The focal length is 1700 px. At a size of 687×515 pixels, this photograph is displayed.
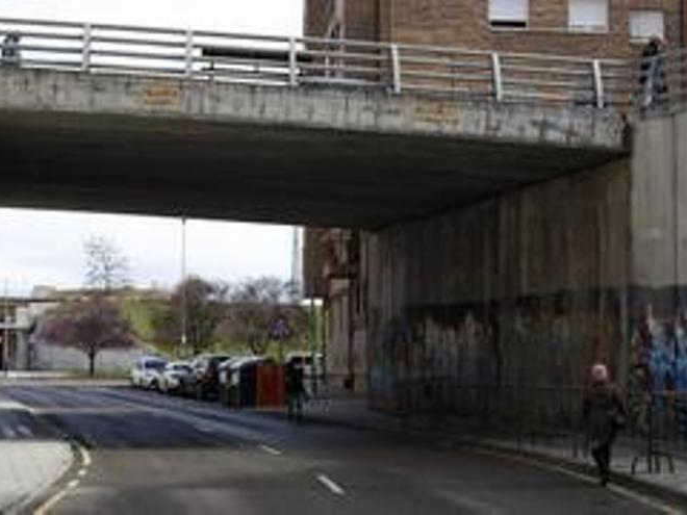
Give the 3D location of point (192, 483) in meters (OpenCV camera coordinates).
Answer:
(-1.99, 2.96, 22.34)

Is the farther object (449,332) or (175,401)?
(175,401)

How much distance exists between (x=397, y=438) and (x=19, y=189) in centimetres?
1340

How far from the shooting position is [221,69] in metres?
31.3

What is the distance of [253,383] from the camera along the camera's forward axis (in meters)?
54.6

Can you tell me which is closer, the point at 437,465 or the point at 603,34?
the point at 437,465

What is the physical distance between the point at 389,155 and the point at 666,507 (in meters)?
15.5

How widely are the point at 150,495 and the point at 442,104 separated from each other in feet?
42.7

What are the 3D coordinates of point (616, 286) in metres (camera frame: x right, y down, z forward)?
(5.14, 0.55, 31.97)

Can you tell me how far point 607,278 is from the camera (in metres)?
32.4

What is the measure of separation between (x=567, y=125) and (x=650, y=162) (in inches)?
65.7

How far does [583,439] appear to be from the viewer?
29.6m

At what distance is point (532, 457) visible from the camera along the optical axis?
27527 millimetres

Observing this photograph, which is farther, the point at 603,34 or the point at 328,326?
the point at 328,326

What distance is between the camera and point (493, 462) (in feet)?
86.9

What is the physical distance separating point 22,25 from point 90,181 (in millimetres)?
9500

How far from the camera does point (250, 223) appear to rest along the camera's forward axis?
5021 cm

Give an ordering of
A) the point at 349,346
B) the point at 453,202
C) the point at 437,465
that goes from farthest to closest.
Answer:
the point at 349,346, the point at 453,202, the point at 437,465

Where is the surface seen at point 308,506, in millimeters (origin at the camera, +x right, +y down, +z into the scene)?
(-386, 2751, 18831)

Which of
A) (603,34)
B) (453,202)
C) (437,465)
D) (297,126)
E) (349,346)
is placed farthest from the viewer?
(349,346)

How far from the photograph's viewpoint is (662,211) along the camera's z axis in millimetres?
30728

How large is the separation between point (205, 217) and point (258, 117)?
705 inches

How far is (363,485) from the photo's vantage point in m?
21.7
